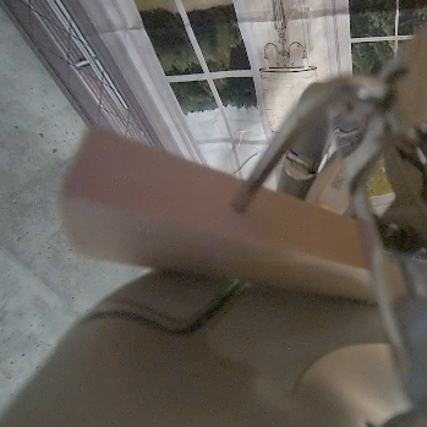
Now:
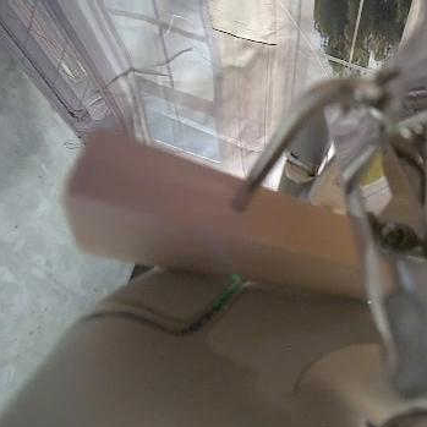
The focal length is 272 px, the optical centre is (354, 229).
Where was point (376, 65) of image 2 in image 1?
hidden
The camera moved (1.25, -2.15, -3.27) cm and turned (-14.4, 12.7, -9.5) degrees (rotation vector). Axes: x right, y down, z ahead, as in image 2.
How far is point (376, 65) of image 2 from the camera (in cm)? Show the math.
Same point in image 1: hidden, so can't triangulate
Estimated depth ≈ 48.5 cm
